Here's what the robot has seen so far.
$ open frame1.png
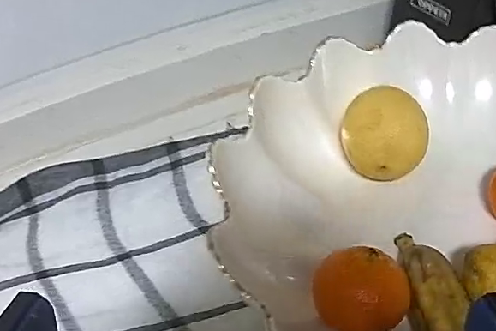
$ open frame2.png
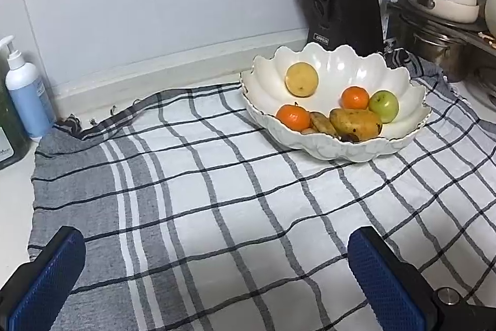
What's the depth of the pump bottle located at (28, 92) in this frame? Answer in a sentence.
That's 436 mm.
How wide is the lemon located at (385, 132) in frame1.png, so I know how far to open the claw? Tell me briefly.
Around 55 mm across.
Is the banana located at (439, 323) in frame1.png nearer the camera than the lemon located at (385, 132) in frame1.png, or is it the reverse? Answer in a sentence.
Pretty sure it's the banana.
